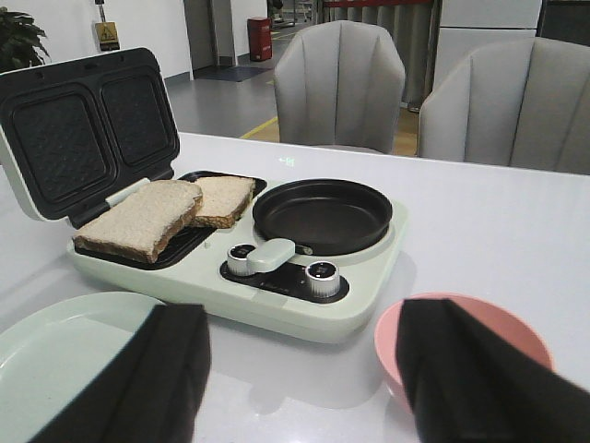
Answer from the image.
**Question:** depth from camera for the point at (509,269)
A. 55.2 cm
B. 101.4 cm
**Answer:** A

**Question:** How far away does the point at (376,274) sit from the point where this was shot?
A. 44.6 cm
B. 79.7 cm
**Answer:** A

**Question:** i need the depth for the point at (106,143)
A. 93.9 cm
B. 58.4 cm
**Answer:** B

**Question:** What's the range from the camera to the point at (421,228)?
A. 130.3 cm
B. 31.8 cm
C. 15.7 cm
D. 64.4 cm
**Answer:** D

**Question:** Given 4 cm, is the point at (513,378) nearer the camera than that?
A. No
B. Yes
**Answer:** A

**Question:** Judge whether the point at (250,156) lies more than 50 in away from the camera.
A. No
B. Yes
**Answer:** A

